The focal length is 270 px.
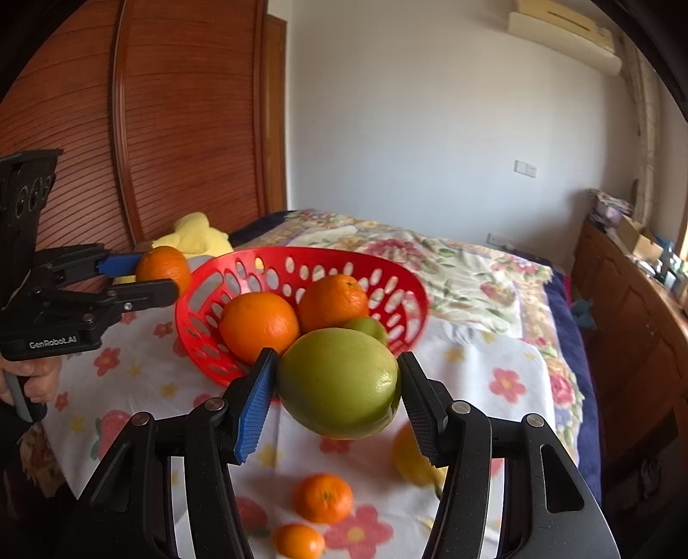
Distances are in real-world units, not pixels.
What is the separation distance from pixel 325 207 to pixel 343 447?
2.243 m

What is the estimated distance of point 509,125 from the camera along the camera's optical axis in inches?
49.95

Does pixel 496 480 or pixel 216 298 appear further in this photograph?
pixel 216 298

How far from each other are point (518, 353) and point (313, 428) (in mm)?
334

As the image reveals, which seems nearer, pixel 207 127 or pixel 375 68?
pixel 207 127

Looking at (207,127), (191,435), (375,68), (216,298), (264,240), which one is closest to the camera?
(191,435)

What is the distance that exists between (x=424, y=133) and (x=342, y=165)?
71.9cm

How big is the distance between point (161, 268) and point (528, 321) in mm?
995

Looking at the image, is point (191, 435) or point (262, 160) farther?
point (262, 160)

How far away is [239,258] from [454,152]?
1.811 metres

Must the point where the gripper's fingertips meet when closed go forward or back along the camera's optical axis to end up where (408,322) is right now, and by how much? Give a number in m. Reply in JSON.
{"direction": "forward", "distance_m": 0.120}

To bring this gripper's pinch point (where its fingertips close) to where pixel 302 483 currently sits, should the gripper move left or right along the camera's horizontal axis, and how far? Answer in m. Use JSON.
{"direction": "left", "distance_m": 0.027}

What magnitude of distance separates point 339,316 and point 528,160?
1.916 m

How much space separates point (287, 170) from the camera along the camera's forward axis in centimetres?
222.6

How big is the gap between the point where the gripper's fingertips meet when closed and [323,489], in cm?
11.3

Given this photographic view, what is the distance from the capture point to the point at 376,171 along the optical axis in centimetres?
191.1

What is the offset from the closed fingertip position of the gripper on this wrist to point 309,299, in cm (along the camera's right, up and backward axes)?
(-3.0, 2.1, -14.4)

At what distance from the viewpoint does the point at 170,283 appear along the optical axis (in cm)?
15.0

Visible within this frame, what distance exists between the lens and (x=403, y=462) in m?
0.169

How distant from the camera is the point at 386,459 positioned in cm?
20.0

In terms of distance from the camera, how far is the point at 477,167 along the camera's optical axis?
154.7cm

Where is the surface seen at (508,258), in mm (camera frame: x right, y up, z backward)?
(815, 126, -1066)

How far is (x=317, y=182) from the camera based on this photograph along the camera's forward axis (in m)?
2.183

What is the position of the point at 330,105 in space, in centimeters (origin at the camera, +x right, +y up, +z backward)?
(-5.6, 142.0, -174.7)

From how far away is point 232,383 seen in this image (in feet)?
0.290

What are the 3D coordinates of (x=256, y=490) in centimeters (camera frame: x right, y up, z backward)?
(-6.9, -17.7, -16.9)

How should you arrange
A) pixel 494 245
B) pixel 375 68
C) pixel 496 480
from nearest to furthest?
pixel 496 480 → pixel 375 68 → pixel 494 245
